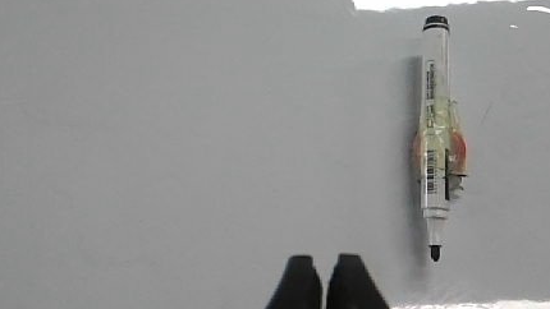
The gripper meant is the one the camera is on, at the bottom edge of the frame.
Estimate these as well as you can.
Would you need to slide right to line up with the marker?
Yes.
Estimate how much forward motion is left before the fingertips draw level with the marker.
213 mm.
